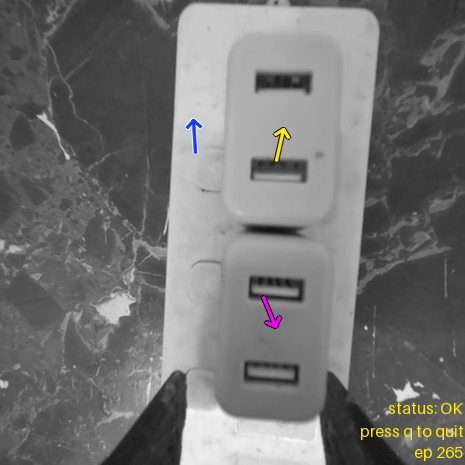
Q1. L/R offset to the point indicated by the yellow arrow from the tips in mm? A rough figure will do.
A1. 9 right

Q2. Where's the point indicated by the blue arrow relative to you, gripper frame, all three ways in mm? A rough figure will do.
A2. 20 left, 78 up and 50 forward

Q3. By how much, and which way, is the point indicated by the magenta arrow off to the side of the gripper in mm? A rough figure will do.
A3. 7 right

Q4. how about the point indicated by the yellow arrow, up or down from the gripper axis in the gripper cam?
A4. up

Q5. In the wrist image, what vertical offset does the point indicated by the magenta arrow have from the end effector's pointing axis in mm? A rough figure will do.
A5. 44 up

